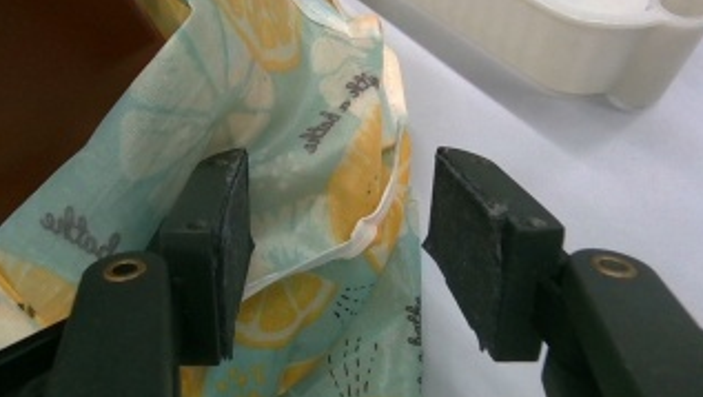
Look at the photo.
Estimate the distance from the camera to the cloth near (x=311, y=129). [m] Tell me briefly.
Close to 0.114 m.
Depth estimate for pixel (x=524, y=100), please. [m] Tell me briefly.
It's 0.172 m away.
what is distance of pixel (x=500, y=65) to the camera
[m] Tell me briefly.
The camera is 0.181 m from pixel (x=500, y=65).
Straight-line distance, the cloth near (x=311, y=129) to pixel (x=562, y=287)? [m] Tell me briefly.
About 0.065 m, straight-line.
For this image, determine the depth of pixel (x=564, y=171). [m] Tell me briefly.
It's roughly 0.158 m from the lens.
